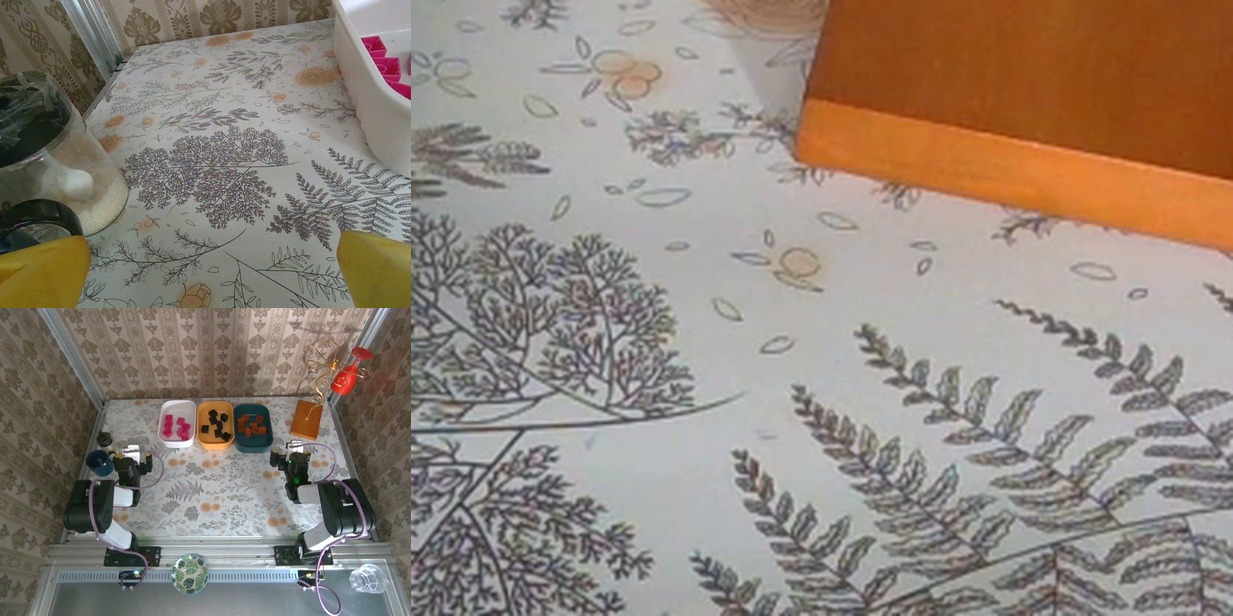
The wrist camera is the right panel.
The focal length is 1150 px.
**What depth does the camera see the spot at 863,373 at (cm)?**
21.4

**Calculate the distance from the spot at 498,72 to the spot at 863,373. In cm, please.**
11.1

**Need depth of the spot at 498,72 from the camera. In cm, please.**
25.4

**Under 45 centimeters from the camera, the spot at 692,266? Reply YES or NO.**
YES

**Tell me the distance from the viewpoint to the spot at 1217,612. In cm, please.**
19.4

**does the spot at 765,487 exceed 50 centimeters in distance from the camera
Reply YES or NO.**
NO

